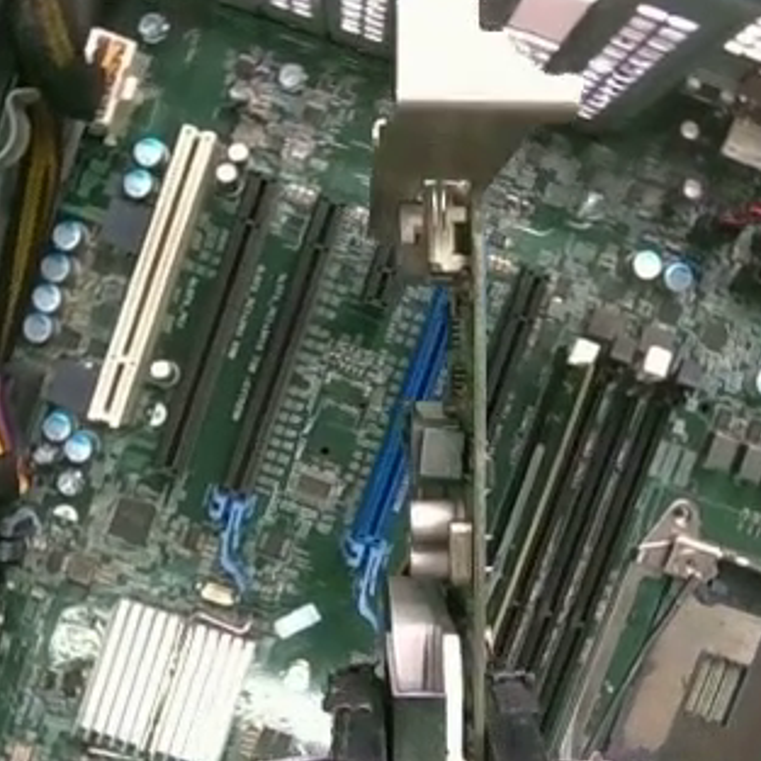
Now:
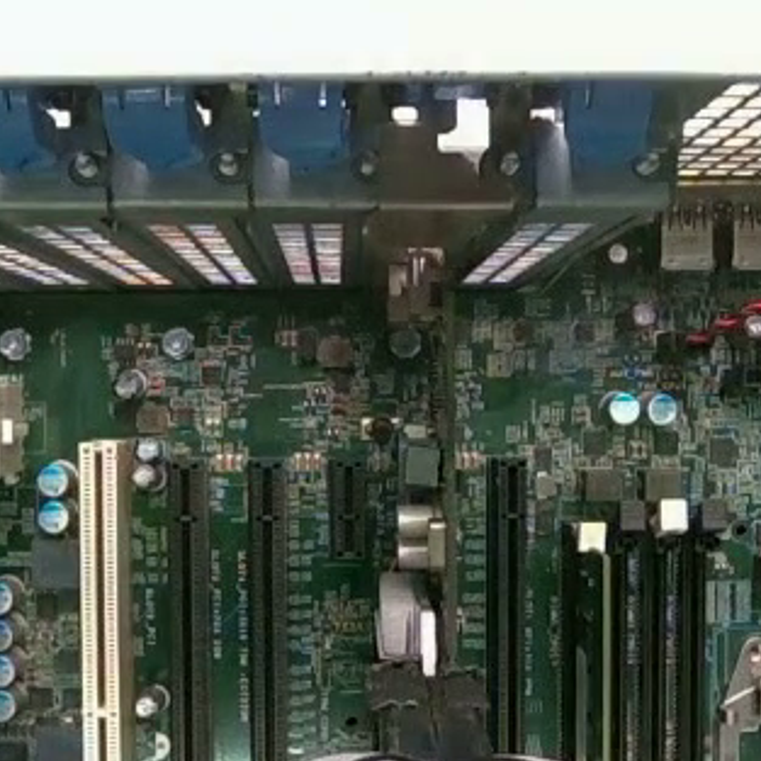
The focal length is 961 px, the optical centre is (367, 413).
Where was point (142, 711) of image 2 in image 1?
[155, 373]
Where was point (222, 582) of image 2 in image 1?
[258, 294]
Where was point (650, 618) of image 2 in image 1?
[604, 452]
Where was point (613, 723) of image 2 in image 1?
[541, 526]
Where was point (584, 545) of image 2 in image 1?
[575, 359]
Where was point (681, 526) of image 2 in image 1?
[661, 373]
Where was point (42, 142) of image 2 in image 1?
out of view
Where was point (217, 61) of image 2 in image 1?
out of view
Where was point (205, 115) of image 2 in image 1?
out of view
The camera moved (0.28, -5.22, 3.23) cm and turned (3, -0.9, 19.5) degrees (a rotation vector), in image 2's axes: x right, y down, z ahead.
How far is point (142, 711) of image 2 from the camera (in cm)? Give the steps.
Same point in image 1: (155, 373)
Lens distortion: small
With the camera's turn undone = (155, 373) rotated by (-3, 0.9, -19.5) degrees = (178, 493)
Parallax in y = 493 - 711 = -218 px
Pixels from centre = 493 - 413 = 80 px
Depth = (focal length × move down - pixels from centre × move ahead) / parallax = (961 × (-5.22) - 80 × 3.23) / (-218) = (-5016.42 - 258.4) / (-218) = -5274.82 / (-218) = 24.2 cm
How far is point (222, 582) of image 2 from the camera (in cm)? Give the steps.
Same point in image 1: (258, 294)
Lens distortion: small
With the camera's turn undone = (258, 294) rotated by (-3, 0.9, -19.5) degrees = (249, 384)
Parallax in y = 384 - 582 = -198 px
Pixels from centre = 384 - 413 = -29 px
Depth = (focal length × move down - pixels from centre × move ahead) / parallax = (961 × (-5.22) - (-29) × 3.23) / (-198) = (-5016.42 - (-93.67)) / (-198) = -4922.75 / (-198) = 24.9 cm
